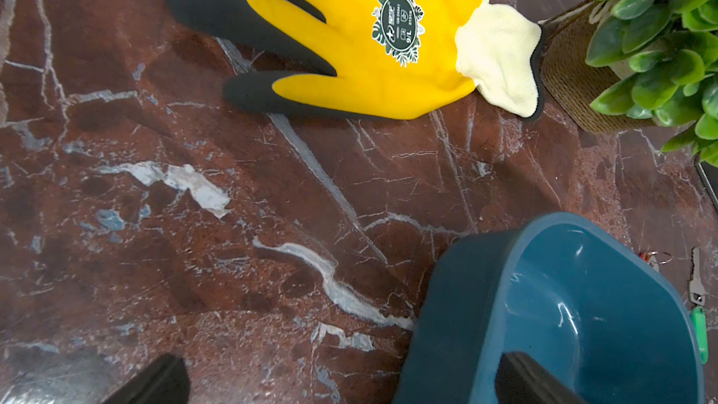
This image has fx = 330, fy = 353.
I need to point straight at the glove at <376, 11>. How much left/right, how much up/down?
Move 2.0 cm right and 8.7 cm up to align with the glove at <376, 11>.
Depth reading at the glove at <376, 11>?
17.8 cm, roughly.
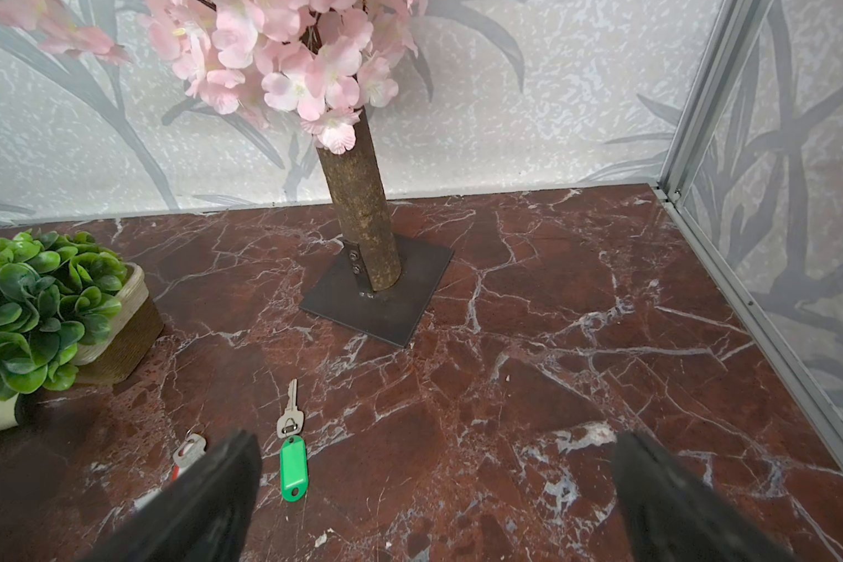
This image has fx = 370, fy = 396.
I need to point straight at the green tag at <293, 449>. How much left/right, how much up/down?
Move 12.7 cm left and 22.0 cm down to align with the green tag at <293, 449>.
Depth reading at the green tag at <293, 449>?
33.0 cm, roughly.
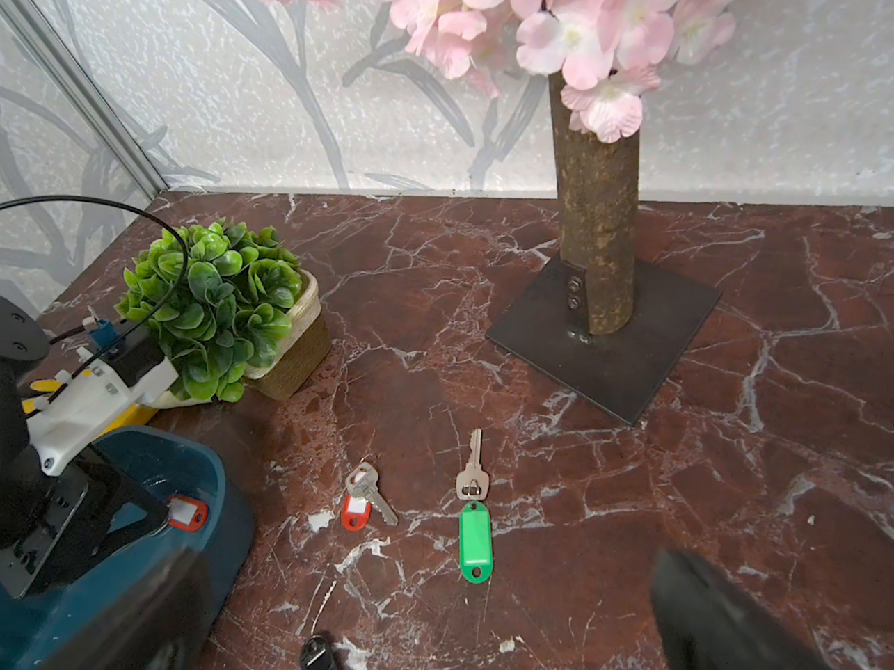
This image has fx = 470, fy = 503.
Depth reading at the green-tagged key at <474, 520>?
33.0 cm, roughly.
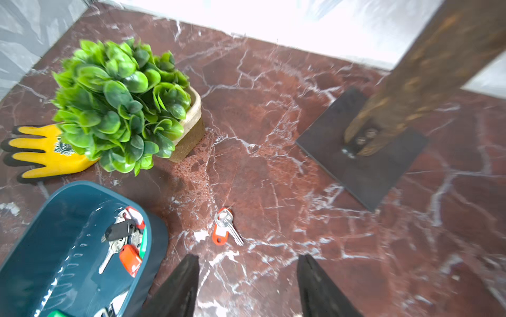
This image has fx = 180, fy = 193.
Depth reading at the yellow glove at <53, 155>?
30.3 cm, roughly.
